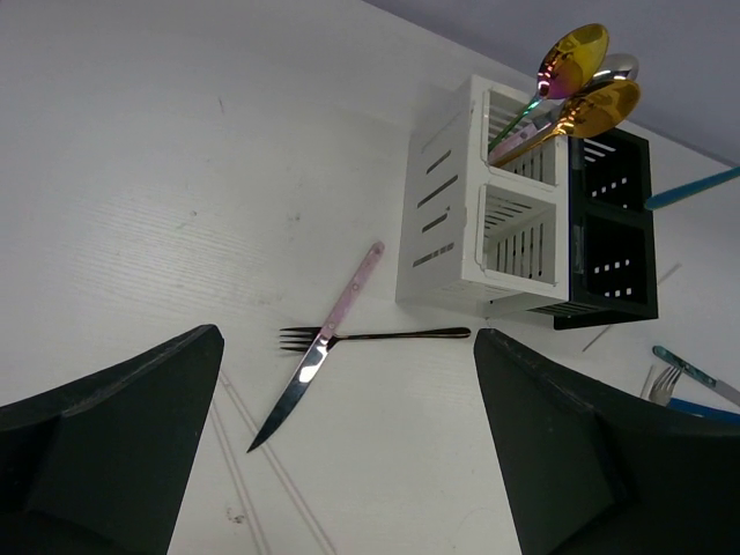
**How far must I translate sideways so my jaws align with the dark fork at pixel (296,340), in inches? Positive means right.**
-2.4

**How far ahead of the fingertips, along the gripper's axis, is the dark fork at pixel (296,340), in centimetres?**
14.7

